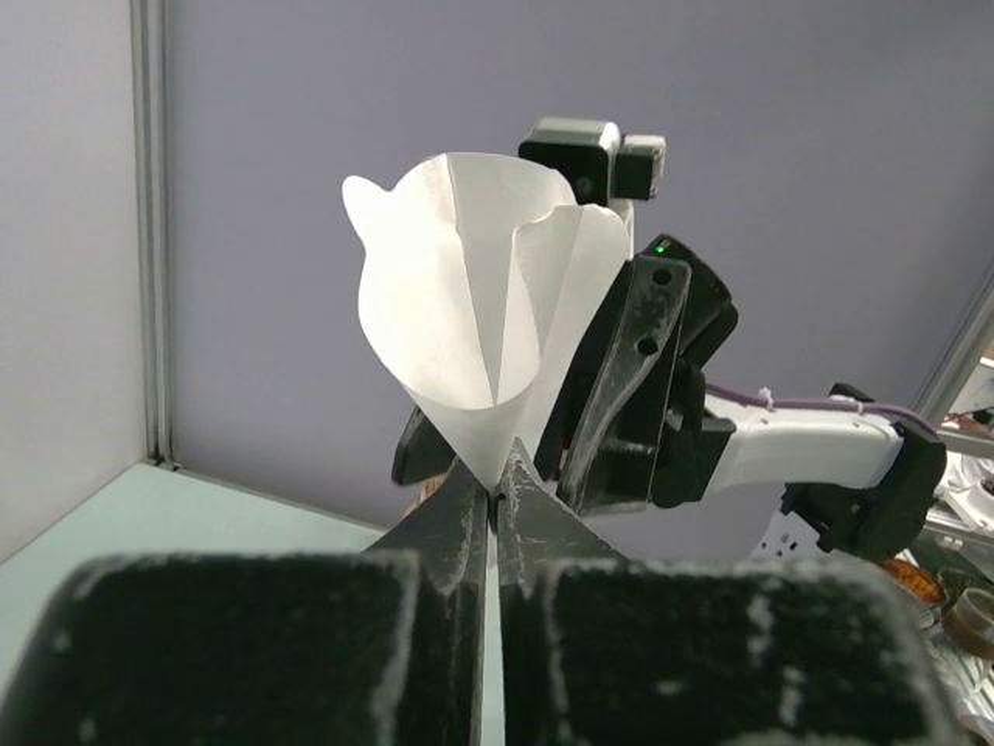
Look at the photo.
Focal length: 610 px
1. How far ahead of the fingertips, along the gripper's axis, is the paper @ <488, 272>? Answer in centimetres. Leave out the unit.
2.5
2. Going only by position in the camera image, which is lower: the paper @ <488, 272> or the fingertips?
the fingertips
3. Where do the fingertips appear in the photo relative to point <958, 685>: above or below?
above
